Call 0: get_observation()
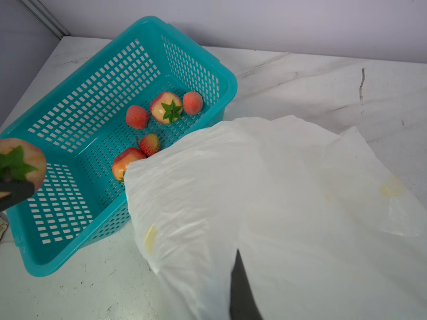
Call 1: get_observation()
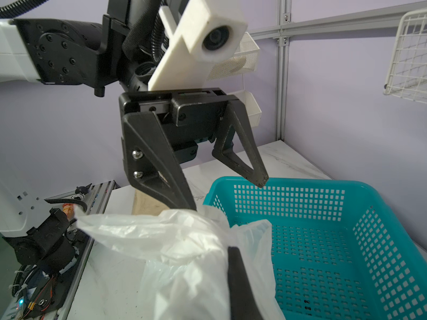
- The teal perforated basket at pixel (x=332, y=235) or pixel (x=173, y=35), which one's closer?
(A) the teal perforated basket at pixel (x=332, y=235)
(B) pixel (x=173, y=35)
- B
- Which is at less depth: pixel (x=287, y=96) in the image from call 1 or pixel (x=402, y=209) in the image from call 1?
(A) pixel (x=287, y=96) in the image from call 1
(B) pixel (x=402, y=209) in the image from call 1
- B
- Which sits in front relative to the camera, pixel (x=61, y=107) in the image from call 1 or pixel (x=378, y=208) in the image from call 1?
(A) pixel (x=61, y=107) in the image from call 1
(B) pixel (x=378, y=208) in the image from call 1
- B
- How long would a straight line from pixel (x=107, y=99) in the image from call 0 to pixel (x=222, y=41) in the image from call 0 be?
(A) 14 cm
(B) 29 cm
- B
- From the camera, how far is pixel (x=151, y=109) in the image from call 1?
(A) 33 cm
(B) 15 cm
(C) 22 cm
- B
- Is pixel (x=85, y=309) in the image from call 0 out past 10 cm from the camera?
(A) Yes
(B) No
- A
